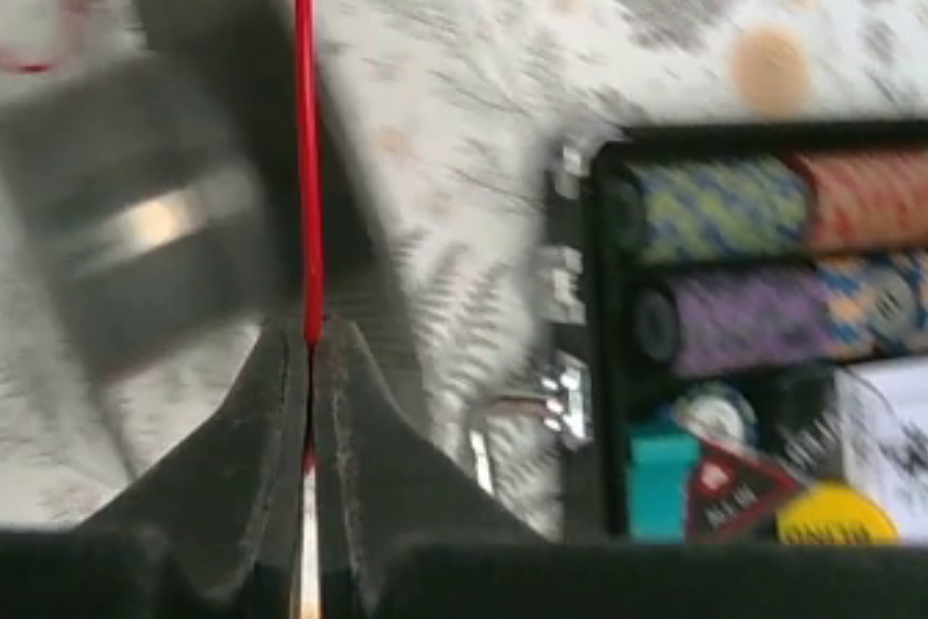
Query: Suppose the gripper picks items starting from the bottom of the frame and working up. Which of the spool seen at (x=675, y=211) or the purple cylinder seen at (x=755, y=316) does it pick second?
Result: the spool
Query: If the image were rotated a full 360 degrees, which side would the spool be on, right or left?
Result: right
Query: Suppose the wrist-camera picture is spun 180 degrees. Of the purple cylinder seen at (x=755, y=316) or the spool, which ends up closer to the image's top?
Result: the purple cylinder
